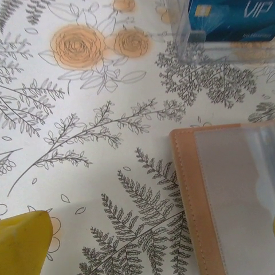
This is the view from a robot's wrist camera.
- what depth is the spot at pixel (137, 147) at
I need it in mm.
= 157
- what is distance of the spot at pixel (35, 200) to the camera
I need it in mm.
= 143
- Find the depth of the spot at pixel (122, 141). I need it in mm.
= 157
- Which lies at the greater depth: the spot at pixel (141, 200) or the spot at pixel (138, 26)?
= spot at pixel (138, 26)
